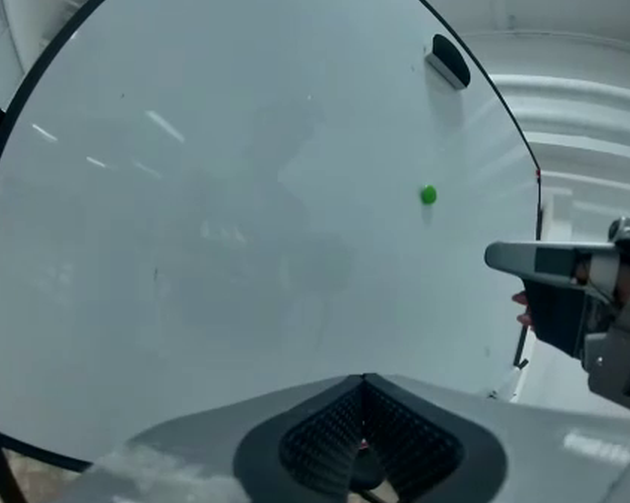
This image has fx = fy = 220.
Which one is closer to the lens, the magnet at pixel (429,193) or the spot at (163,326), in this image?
I'd say the spot at (163,326).
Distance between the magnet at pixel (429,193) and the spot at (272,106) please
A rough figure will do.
Close to 10 inches.
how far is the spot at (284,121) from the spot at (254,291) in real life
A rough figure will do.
It's about 7 inches.
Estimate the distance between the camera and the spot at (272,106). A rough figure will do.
About 8 inches from the camera.
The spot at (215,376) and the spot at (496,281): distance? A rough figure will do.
Straight line: 23 inches.
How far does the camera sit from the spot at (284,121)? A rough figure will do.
I'd estimate 9 inches.
